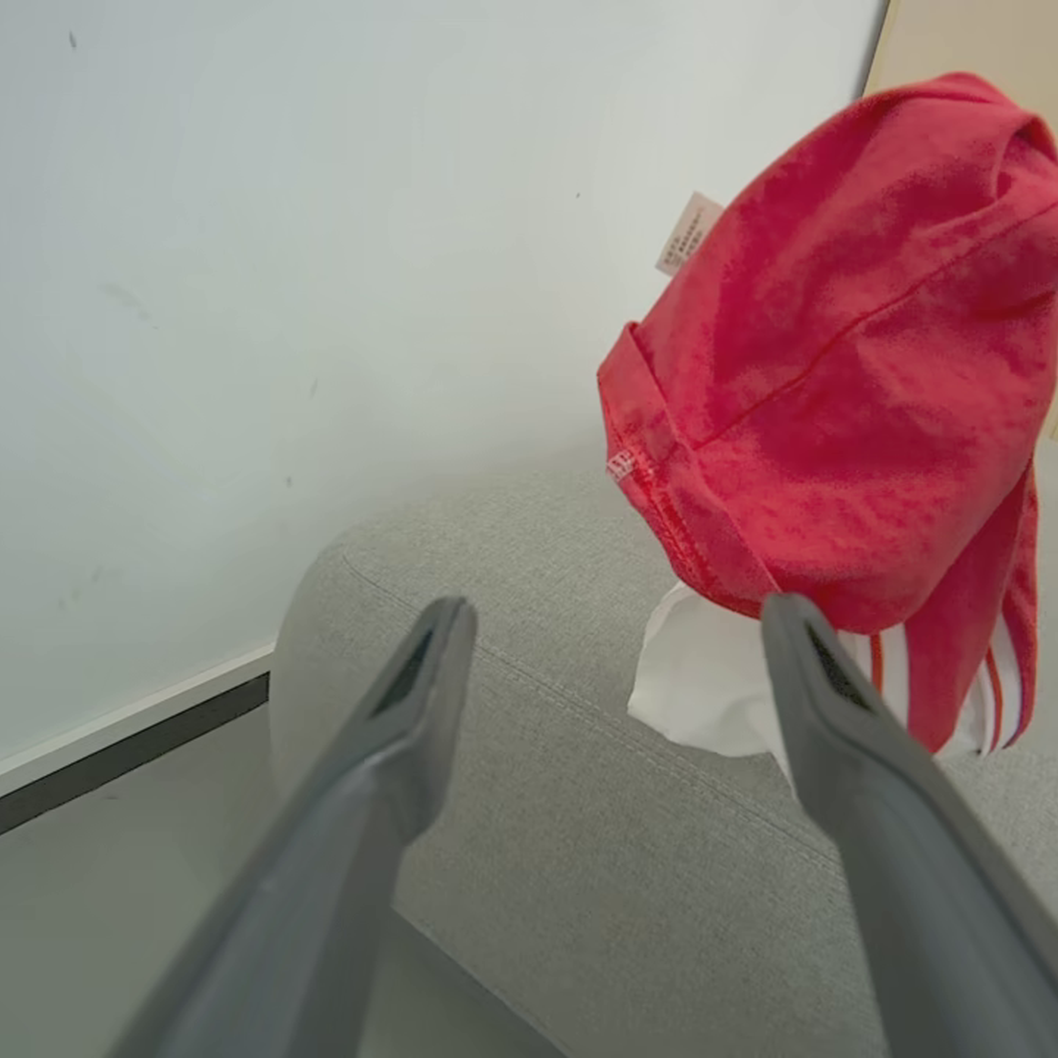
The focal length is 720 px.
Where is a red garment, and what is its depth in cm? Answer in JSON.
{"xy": [830, 372], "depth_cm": 19.1}
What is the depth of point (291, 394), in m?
0.683
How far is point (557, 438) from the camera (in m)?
1.089
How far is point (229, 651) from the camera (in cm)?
74.5
